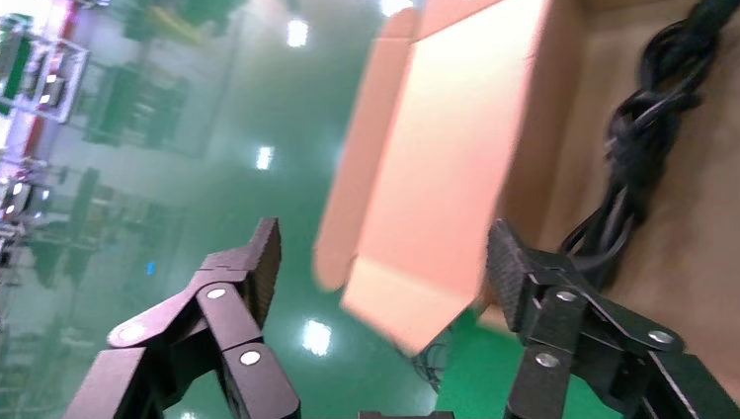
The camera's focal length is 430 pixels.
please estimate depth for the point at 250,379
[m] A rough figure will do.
In this image, the depth of the point at 250,379 is roughly 0.08 metres.

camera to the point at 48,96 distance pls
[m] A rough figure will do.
The point at 48,96 appears at a camera distance of 4.33 metres.

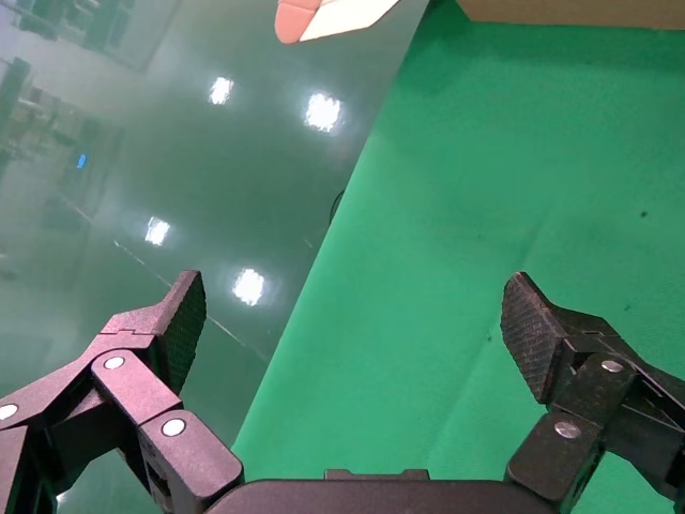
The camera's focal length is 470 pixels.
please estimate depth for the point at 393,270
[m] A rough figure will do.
In this image, the depth of the point at 393,270 is roughly 0.31 metres.

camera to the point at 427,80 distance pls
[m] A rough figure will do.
The point at 427,80 appears at a camera distance of 0.33 metres.

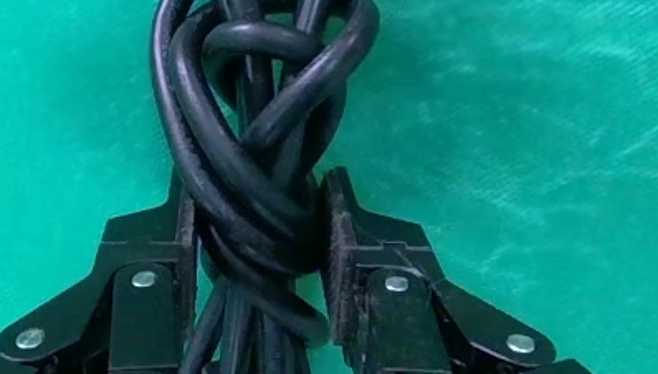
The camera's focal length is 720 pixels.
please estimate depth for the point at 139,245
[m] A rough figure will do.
In this image, the depth of the point at 139,245 is roughly 0.13 metres.

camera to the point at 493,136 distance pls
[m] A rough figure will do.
The point at 493,136 appears at a camera distance of 0.18 metres.

